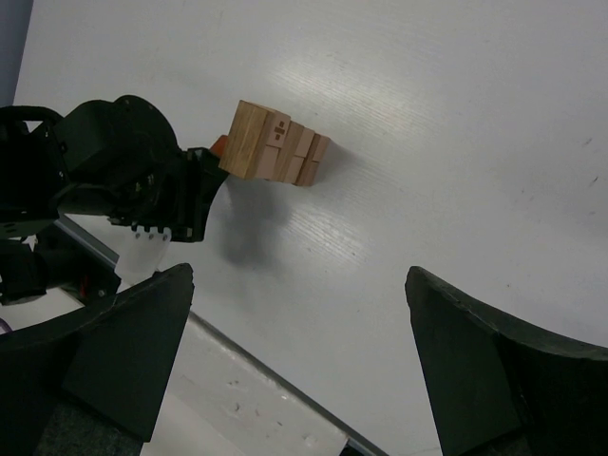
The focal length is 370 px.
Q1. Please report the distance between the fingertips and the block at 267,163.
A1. about 20.2 centimeters

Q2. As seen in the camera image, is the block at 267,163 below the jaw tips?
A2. no

